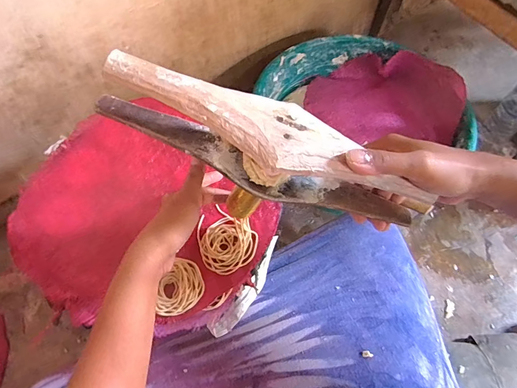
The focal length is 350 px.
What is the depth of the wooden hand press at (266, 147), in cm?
31.7
